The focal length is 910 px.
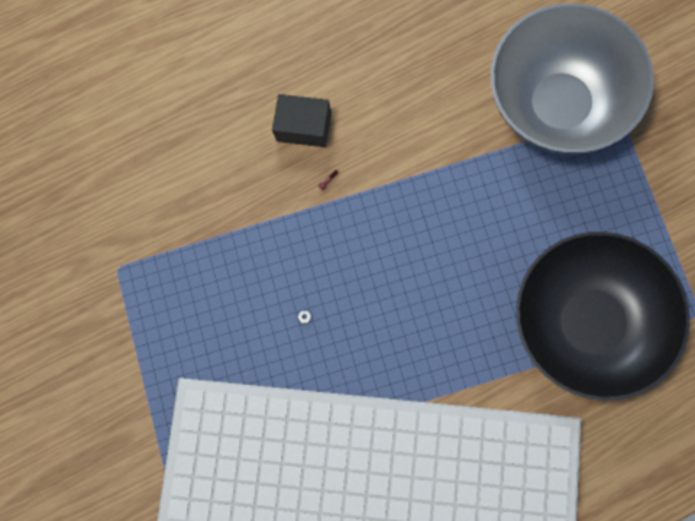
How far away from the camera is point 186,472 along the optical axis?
2.604ft

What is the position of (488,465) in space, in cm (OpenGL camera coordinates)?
(12.1, -17.6, -77.5)

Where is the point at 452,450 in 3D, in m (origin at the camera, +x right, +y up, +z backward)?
(0.091, -0.164, -0.781)

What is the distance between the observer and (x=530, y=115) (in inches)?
33.81

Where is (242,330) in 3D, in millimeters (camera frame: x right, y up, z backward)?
(-97, -65, -837)

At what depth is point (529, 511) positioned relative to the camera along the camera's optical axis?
767 millimetres

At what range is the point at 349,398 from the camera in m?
0.801

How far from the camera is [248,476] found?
78.9 centimetres

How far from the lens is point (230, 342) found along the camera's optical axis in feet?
2.740

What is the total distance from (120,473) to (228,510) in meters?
0.108

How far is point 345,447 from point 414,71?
0.367 metres

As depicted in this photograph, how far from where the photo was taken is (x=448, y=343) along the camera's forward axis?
819 mm

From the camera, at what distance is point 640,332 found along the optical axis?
80.3 centimetres

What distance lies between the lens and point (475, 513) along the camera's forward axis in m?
0.770
